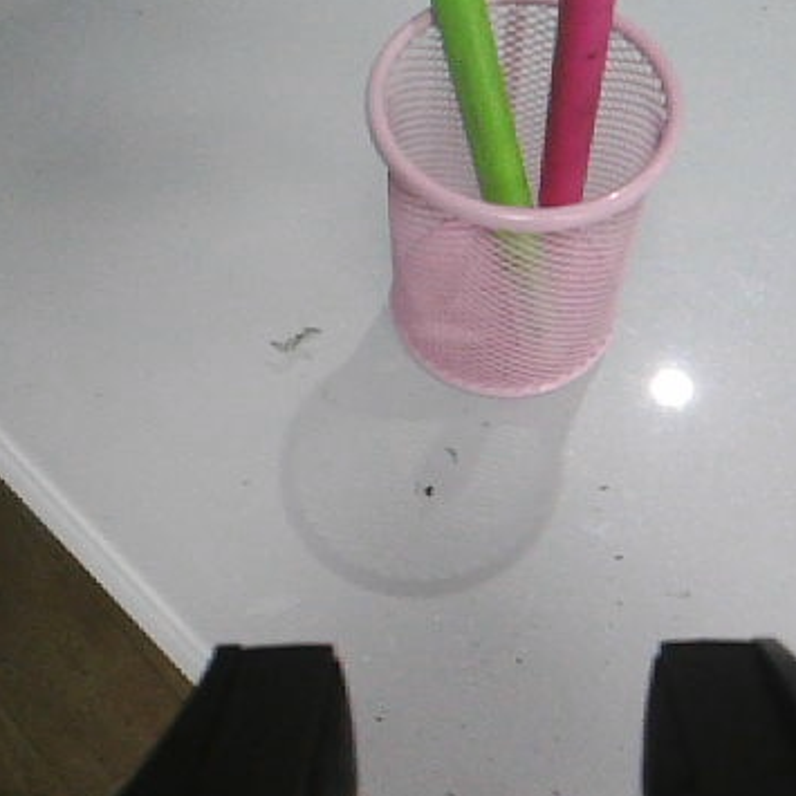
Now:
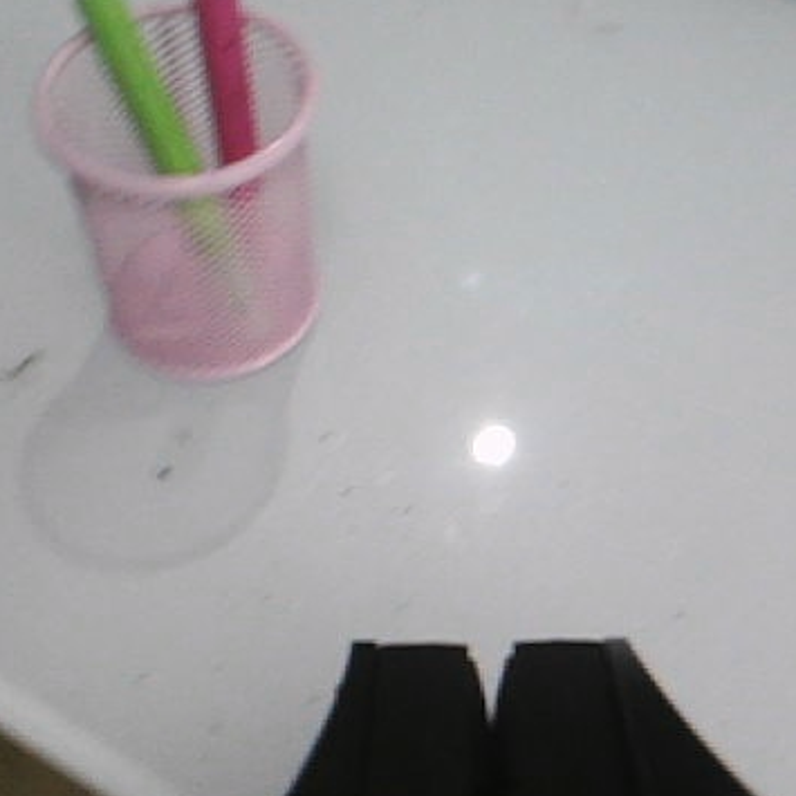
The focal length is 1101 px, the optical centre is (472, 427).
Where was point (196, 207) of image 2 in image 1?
[515, 237]
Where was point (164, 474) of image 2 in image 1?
[428, 491]
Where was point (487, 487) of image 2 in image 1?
[768, 579]
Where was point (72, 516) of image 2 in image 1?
[329, 521]
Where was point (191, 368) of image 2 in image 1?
[469, 380]
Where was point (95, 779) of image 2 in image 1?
out of view
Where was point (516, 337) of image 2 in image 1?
out of view
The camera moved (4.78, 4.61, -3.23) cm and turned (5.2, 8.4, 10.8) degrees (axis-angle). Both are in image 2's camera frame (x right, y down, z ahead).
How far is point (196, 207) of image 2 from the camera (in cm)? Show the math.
Same point in image 1: (515, 237)
Lens distortion: small
Corrected for the turn = (515, 237) rotated by (-5.2, -8.4, -10.8) degrees = (327, 348)
Disparity in y = 348 - 207 = 141 px
Pixels from centre = 348 - 427 = -79 px
Depth = (focal length * move down - pixels from centre * move ahead) / disparity = (1101 * 4.61 - (-79) * (-3.23)) / 141 = (5075.61 - 255.17) / 141 = 4820.44 / 141 = 34.2 cm
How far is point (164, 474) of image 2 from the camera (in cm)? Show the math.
Same point in image 1: (428, 491)
Lens distortion: small
Corrected for the turn = (428, 491) rotated by (-5.2, -8.4, -10.8) degrees = (287, 616)
Disparity in y = 616 - 474 = 142 px
Pixels from centre = 616 - 427 = 189 px
Depth = (focal length * move down - pixels from centre * move ahead) / disparity = (1101 * 4.61 - 189 * (-3.23)) / 142 = (5075.61 - (-610.47)) / 142 = 5686.08 / 142 = 40.0 cm
